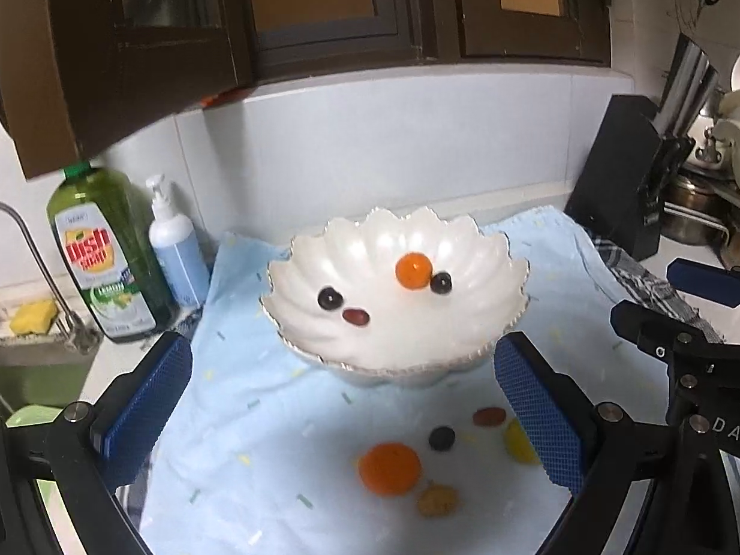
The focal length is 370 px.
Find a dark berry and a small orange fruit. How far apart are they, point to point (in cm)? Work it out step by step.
Dark berry: at (328, 299), depth ≈ 42.4 cm
Small orange fruit: at (415, 270), depth ≈ 43.1 cm
Difference across the image ≈ 10.7 cm
Depth difference = 43.1 - 42.4 = 0.7 cm
Total distance = √(difference across the image² + depth difference²) = √(10.7² + 0.7²) = 10.7 cm
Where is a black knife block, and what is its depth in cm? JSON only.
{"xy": [628, 169], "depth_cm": 38.8}
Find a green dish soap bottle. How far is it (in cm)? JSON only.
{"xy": [102, 242], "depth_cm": 35.2}
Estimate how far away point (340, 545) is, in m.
0.195
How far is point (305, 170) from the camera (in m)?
0.481
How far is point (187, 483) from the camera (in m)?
0.243
